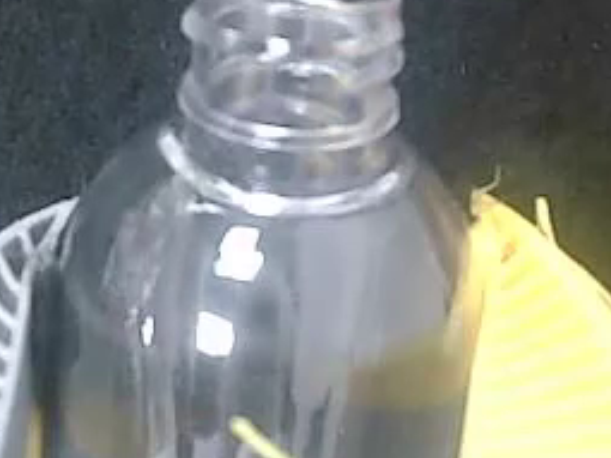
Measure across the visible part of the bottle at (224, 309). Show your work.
Actual size ≈ 4.1 cm
Endpoints: (63, 309), (473, 309)
Apparent size = 473 - 63 = 410 px
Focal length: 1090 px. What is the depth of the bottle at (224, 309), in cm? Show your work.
Depth = focal length * actual size / apparent size = 1090 * 4.1 / 410 = 10.9 cm
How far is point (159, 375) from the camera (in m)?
0.102
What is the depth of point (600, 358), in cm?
10.1
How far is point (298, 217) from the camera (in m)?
0.103
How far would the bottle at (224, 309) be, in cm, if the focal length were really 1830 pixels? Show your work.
Depth = focal length * actual size / apparent size = 1830 * 4.1 / 410 = 18.3 cm
